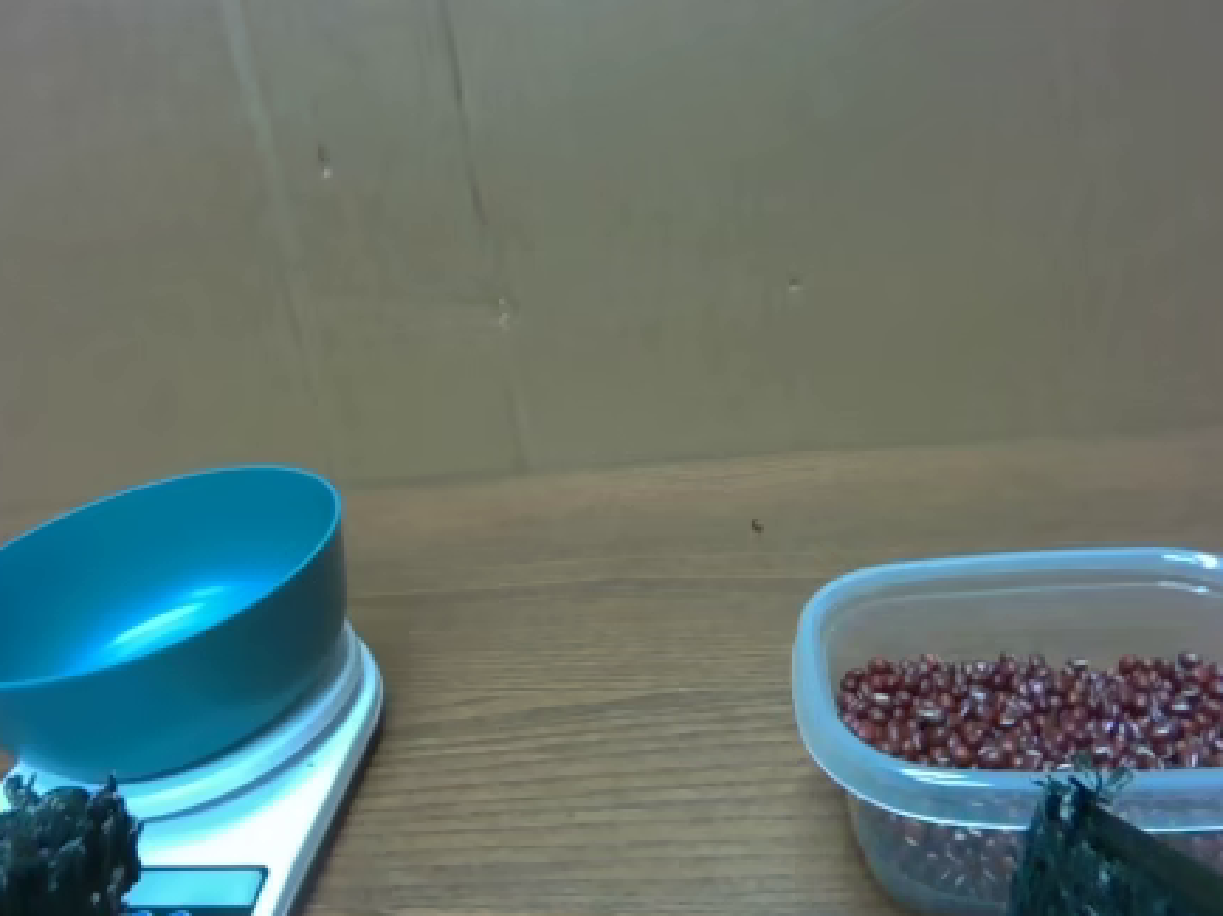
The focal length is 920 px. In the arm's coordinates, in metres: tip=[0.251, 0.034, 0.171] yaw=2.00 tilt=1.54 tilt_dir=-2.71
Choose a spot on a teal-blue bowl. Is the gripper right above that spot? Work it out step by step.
Teal-blue bowl: at (142, 621)
Where the gripper would land: below the picture
Error right in the picture ≈ -0.232 m
Error up in the picture ≈ 0.292 m
Picture right, in the arm's axes = (cos(yaw), sin(yaw)) = (cos(2.00), sin(2.00)) = (-0.416, 0.909)
Picture up, in the arm's axes = (-sin(yaw), cos(yaw)) = (-0.909, -0.416)
Move = error right · picture right + error up · picture up = -0.232 · (-0.416, 0.909) + 0.292 · (-0.909, -0.416) = (-0.169, -0.332) m
Goal = tip + move = (0.251, 0.034) + (-0.169, -0.332) = (0.082, -0.298) m
Distance to move = √((-0.169)² + (-0.332)²) = 0.373 m
Lined up (within 0.02 m)? 0.373 ≥ 0.02, so no
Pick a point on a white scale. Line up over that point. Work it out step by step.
White scale: at (226, 849)
Where the gripper would land: below the picture
Error right in the picture ≈ -0.154 m
Error up in the picture ≈ 0.168 m
Picture right, in the arm's axes = (cos(yaw), sin(yaw)) = (cos(2.00), sin(2.00)) = (-0.416, 0.909)
Picture up, in the arm's axes = (-sin(yaw), cos(yaw)) = (-0.909, -0.416)
Move = error right · picture right + error up · picture up = -0.154 · (-0.416, 0.909) + 0.168 · (-0.909, -0.416) = (-0.089, -0.210) m
Goal = tip + move = (0.251, 0.034) + (-0.089, -0.210) = (0.162, -0.176) m
Distance to move = √((-0.089)² + (-0.210)²) = 0.228 m
Lined up to begin with (within 0.02 m)? 0.228 ≥ 0.02, so no
